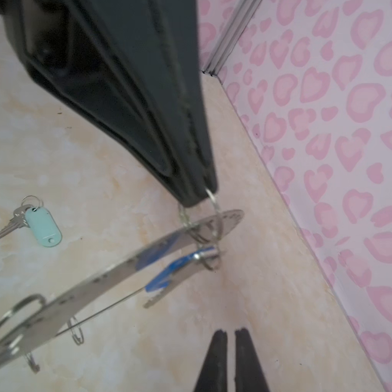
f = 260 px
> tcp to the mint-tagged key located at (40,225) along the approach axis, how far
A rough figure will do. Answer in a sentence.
The remaining forward travel before the fingers are even with the mint-tagged key located at (40,225) is 7 in.
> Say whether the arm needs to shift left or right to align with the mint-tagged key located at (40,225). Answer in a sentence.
Compared with the jaws, the mint-tagged key located at (40,225) is off to the left.
